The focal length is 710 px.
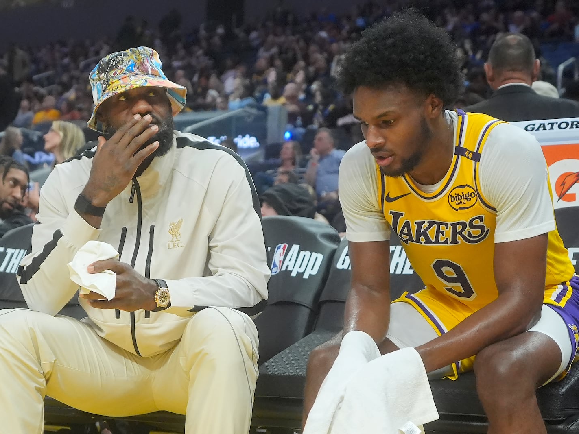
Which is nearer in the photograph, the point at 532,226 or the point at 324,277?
the point at 532,226

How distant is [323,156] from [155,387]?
390 centimetres

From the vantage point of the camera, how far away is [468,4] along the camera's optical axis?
7314 mm

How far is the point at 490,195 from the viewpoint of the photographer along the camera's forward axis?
1.84 m

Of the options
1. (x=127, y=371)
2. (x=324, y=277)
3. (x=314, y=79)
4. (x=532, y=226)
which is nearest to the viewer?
(x=532, y=226)

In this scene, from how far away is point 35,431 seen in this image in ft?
6.36

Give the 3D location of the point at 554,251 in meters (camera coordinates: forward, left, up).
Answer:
(2.02, -0.75, -0.10)

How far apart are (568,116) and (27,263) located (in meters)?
2.61

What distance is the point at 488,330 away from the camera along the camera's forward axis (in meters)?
1.70

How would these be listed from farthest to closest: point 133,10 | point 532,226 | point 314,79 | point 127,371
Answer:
point 133,10 > point 314,79 > point 127,371 > point 532,226

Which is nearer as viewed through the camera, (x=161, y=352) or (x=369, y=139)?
(x=369, y=139)

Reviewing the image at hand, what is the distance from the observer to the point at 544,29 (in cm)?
685

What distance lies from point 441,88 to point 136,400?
1.28m

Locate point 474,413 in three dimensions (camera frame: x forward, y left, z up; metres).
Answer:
(1.89, -0.49, -0.52)

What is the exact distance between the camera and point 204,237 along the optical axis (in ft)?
7.32

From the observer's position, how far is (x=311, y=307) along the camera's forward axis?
2.75 metres

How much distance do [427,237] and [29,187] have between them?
4.51 metres

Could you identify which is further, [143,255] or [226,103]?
[226,103]

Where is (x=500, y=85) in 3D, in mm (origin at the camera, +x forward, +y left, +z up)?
(3605, -1068, 668)

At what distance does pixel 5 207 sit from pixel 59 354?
2573 mm

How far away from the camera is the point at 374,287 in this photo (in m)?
2.02

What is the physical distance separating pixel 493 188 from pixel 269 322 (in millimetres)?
1204

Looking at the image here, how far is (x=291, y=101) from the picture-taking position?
7328 millimetres
